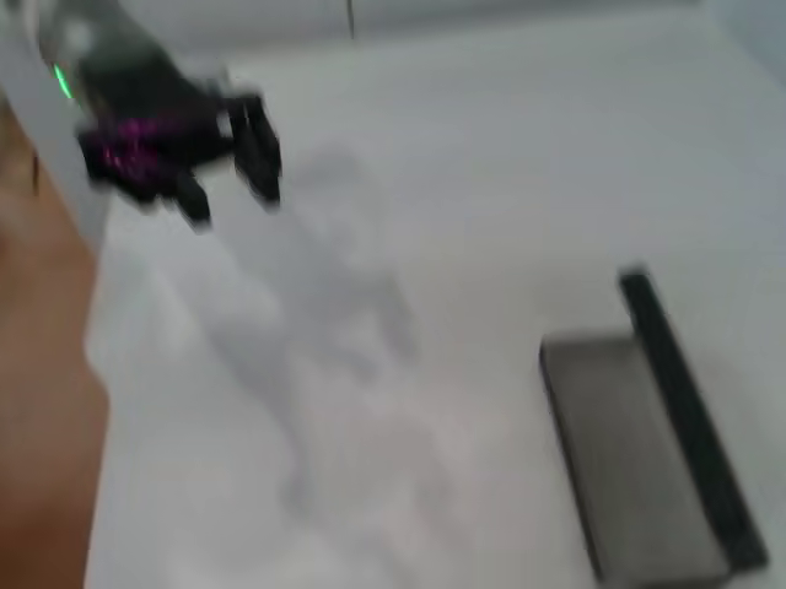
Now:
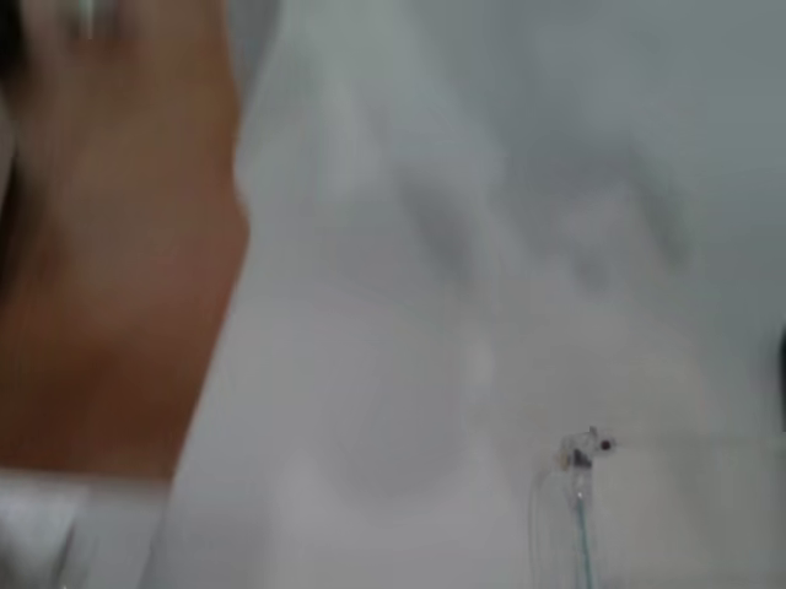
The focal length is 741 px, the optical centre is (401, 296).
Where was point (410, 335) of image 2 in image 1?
[265, 435]
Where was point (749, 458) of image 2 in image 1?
[546, 456]
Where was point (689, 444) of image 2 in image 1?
[499, 459]
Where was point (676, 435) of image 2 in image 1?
[488, 454]
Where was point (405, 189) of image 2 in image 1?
[241, 313]
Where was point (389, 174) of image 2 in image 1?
[226, 304]
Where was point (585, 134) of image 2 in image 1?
[380, 227]
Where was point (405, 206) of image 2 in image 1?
[244, 327]
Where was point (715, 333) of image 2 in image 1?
[506, 363]
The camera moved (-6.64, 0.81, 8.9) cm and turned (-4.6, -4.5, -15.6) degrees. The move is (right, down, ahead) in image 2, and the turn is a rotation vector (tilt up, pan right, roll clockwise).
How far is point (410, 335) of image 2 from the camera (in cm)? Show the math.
In image 1: (265, 435)
Lens distortion: small
Corrected for the turn = (265, 435) rotated by (4.6, 4.5, 15.6) degrees = (301, 341)
Shift in x = 301 − 410 = -109 px
Pixels from centre = 301 − 401 = -100 px
Depth = (focal length × move right − pixels from centre × move ahead) ÷ shift = (741 × (-6.64) − (-100) × 8.9) ÷ (-109) = (-4920.24 − (-890)) ÷ (-109) = -4030.24 ÷ (-109) = 37.0 cm
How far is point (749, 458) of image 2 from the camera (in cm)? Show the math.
In image 1: (546, 456)
Lens distortion: small
Corrected for the turn = (546, 456) rotated by (4.6, 4.5, 15.6) degrees = (563, 438)
Shift in x = 563 − 749 = -186 px
Pixels from centre = 563 − 401 = 162 px
Depth = (focal length × move right − pixels from centre × move ahead) ÷ shift = (741 × (-6.64) − 162 × 8.9) ÷ (-186) = (-4920.24 − 1441.8) ÷ (-186) = -6362.04 ÷ (-186) = 34.2 cm
